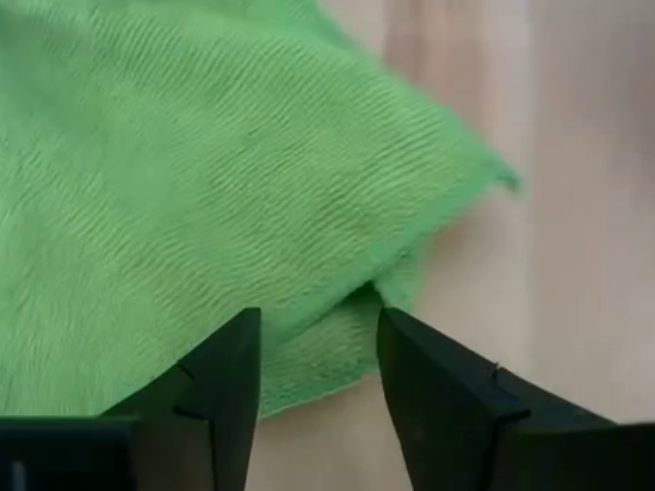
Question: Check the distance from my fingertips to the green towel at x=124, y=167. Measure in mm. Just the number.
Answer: 78

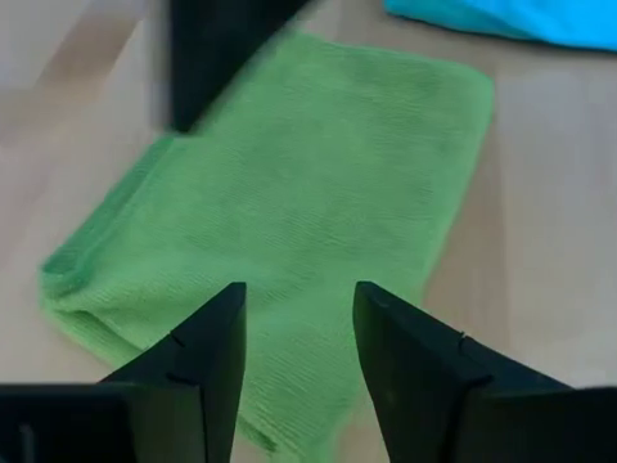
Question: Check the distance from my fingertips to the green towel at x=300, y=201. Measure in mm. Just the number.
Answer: 103

